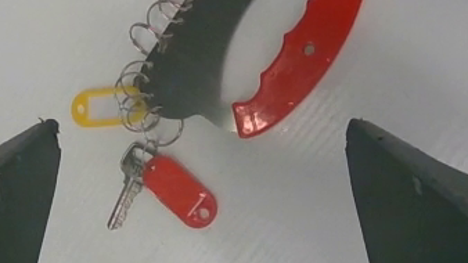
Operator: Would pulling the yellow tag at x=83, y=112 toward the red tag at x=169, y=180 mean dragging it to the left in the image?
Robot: No
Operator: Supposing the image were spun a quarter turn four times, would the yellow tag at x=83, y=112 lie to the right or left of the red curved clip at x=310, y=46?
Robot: Left
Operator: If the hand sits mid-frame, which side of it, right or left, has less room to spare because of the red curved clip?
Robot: Right
